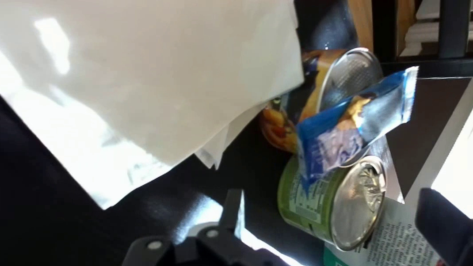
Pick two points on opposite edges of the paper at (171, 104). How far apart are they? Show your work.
Physical span ~ 14.5 cm
Opposite edges: (8, 104), (265, 104)
Span in pixels = 265 - 8 = 257 px
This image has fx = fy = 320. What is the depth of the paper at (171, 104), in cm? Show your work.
Distance from the camera = focal length * physical span / span in pixels = 320 * 14.5 / 257 = 18.1 cm
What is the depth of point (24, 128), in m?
0.154
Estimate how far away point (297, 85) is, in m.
0.215
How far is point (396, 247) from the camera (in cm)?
30.3
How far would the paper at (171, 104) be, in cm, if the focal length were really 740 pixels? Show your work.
Distance from the camera = focal length * physical span / span in pixels = 740 * 14.5 / 257 = 41.8 cm
